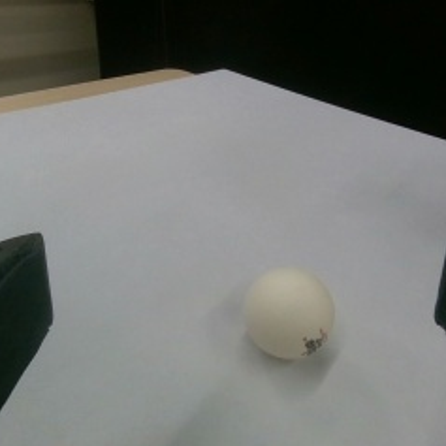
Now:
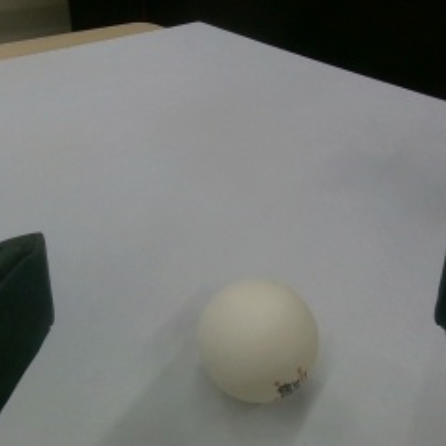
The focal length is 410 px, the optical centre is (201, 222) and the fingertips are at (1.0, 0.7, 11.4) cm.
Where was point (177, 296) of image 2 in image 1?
[221, 288]
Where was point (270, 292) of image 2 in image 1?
[298, 274]
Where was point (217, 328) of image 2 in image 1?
[259, 299]
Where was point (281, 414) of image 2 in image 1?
[306, 371]
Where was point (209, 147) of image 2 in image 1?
[239, 175]
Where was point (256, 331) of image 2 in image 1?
[289, 300]
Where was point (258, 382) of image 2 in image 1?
[290, 339]
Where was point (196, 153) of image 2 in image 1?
[229, 180]
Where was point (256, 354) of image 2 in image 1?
[289, 317]
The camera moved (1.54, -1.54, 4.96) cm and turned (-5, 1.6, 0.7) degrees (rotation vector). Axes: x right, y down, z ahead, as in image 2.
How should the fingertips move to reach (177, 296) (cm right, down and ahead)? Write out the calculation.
Same point in image 1: (221, 288)
Lens distortion: small
Corrected for the turn = (221, 288) rotated by (5, -1.6, -0.7) degrees = (210, 251)
Parallax in y = 251 - 296 = -45 px
Pixels from centre = 251 - 222 = 29 px
Depth = (focal length * move down - pixels from centre * move ahead) / parallax = (410 * (-1.54) - 29 * 4.96) / (-45) = (-631.4 - 143.84) / (-45) = -775.24 / (-45) = 17.2 cm
Right of the camera = (x - centre x) * depth / focal length = (177 - 201) * 17.2 / 410 = -1.0 cm
Down from the camera = (y - centre y) * depth / focal length = (296 - 222) * 17.2 / 410 = 3.1 cm
Offset = (right, down, depth) - fingertips = (-1.0, 3.1, 17.2) - (1.0, 0.7, 11.4) = (-2.0, 2.4, 5.8) cm
Between the fingers? no
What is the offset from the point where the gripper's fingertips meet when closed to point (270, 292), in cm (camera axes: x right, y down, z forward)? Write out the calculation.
Same point in image 1: (298, 274)
Lens distortion: small
Corrected for the turn = (298, 274) rotated by (5, -1.6, -0.7) degrees = (286, 237)
Parallax in y = 237 - 292 = -55 px
Pixels from centre = 237 - 222 = 15 px
Depth = (focal length * move down - pixels from centre * move ahead) / parallax = (410 * (-1.54) - 15 * 4.96) / (-55) = (-631.4 - 74.4) / (-55) = -705.8 / (-55) = 12.8 cm
Right of the camera = (x - centre x) * depth / focal length = (270 - 201) * 12.8 / 410 = 2.2 cm
Down from the camera = (y - centre y) * depth / focal length = (292 - 222) * 12.8 / 410 = 2.2 cm
Offset = (right, down, depth) - fingertips = (2.2, 2.2, 12.8) - (1.0, 0.7, 11.4) = (1.2, 1.5, 1.4) cm
Between the fingers? no
